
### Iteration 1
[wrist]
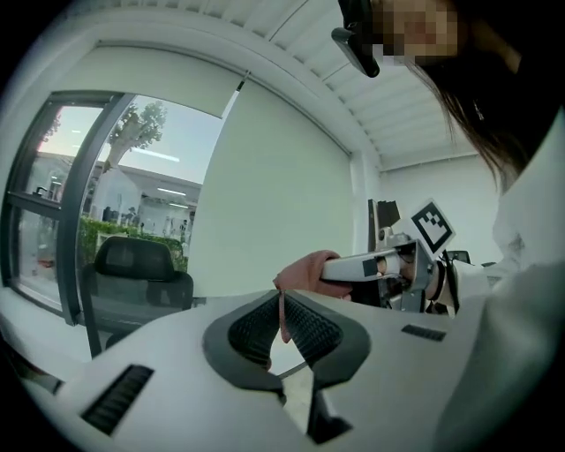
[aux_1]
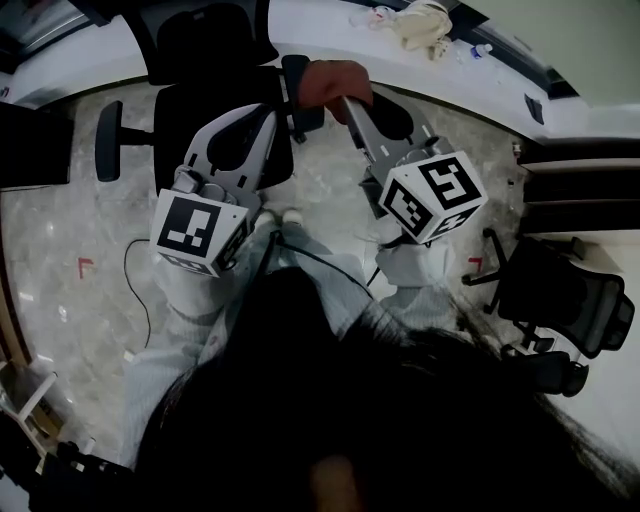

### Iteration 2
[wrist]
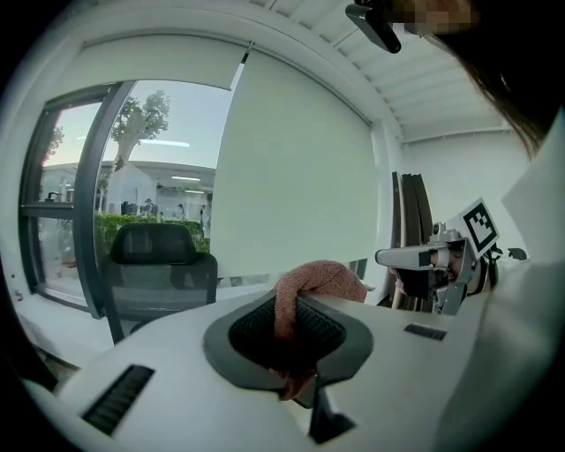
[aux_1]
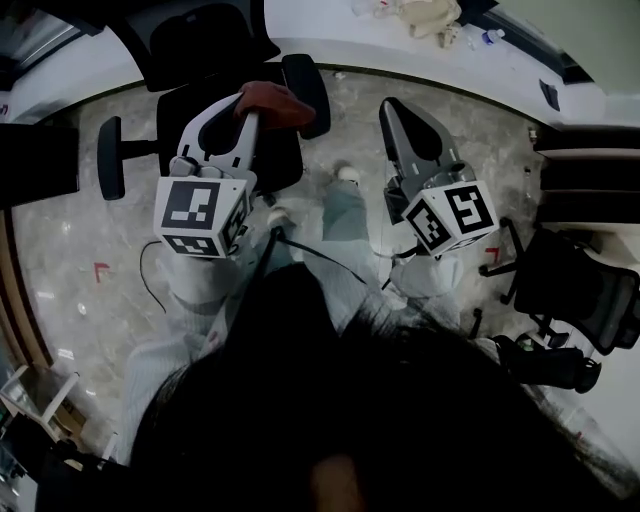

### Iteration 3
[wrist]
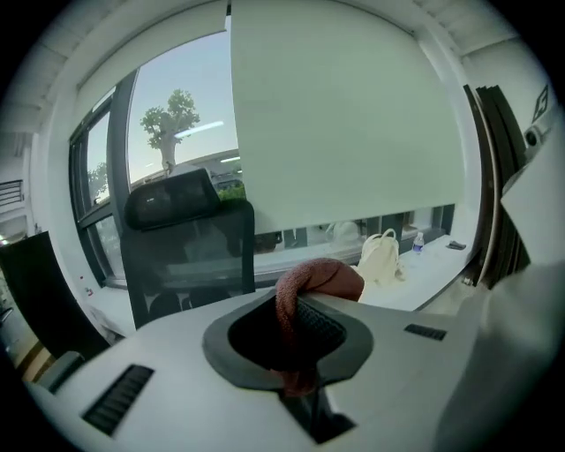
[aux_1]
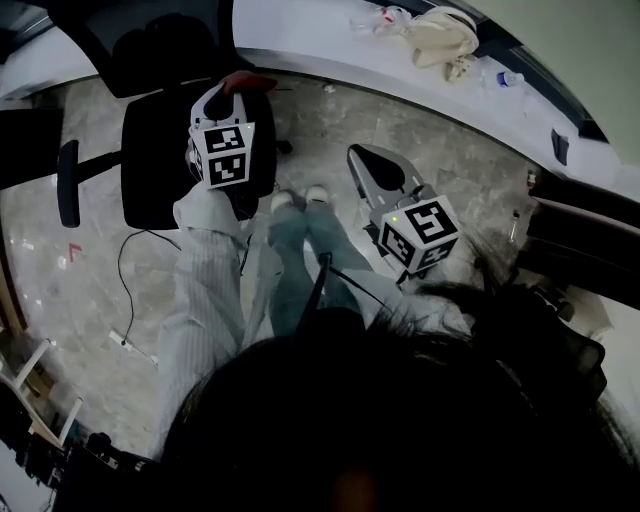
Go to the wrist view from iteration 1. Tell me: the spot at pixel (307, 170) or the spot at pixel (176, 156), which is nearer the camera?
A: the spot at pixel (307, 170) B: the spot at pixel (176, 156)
B
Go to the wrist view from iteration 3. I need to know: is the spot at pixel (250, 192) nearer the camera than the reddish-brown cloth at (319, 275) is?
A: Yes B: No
B
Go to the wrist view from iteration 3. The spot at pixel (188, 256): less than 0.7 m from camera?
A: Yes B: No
A
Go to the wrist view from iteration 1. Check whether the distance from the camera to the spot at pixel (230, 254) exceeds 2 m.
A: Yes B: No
B
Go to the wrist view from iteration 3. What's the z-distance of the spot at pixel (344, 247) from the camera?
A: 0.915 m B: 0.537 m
A
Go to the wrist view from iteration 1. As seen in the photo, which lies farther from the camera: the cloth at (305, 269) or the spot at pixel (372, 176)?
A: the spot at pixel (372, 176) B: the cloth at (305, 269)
A
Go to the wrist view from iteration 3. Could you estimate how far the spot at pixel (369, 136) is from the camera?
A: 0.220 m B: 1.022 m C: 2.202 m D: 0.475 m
D
